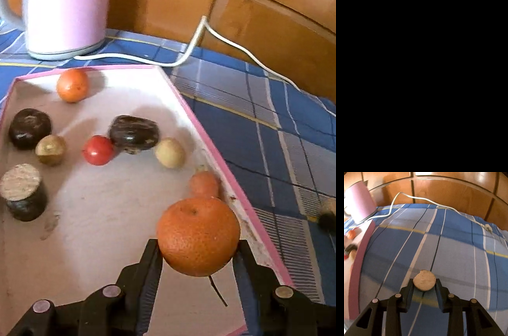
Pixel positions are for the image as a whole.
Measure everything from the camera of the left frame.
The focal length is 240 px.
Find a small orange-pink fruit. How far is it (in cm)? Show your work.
Location: (204, 185)
Edges: (189, 184), (219, 184)
Apparent span = 219 - 189 = 30 px
Physical span ~ 2.5 cm
Distance from the camera = focal length * physical span / apparent span = 240 * 2.5 / 30 = 20.0 cm
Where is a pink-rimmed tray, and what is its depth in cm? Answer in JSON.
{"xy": [105, 223], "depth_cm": 16.7}
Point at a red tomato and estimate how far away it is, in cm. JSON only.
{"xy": [97, 150], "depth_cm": 18.1}
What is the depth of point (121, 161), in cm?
20.6
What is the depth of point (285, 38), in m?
0.431
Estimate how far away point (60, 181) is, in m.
0.175
